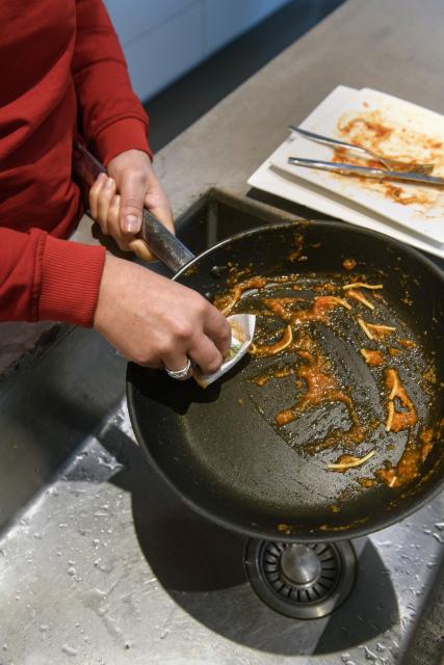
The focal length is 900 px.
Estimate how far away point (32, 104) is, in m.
0.859
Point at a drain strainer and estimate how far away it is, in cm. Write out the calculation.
Location: (301, 576)
Edge pixels: (246, 569), (354, 581)
Span in the image = √((354 − 246)² + (581 − 569)²) = 109 px
Real span ≈ 11.0 cm
Distance from the camera = focal length × real span ÷ span in the image = 900 × 11.0 ÷ 109 = 90.8 cm
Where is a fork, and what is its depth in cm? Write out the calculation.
Location: (366, 153)
Edge pixels: (289, 128), (429, 173)
Span in the image = √((429 − 289)² + (173 − 128)²) = 147 px
Real span ≈ 17.0 cm
Distance from the camera = focal length × real span ÷ span in the image = 900 × 17.0 ÷ 147 = 104.1 cm
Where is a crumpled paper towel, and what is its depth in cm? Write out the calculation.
Location: (235, 348)
Edge pixels: (205, 387), (253, 314)
Span in the image = √((253 − 205)² + (387 − 314)²) = 87 px
Real span ≈ 8.4 cm
Distance from the camera = focal length × real span ÷ span in the image = 900 × 8.4 ÷ 87 = 86.9 cm
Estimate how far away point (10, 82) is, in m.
0.849
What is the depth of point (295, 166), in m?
1.024
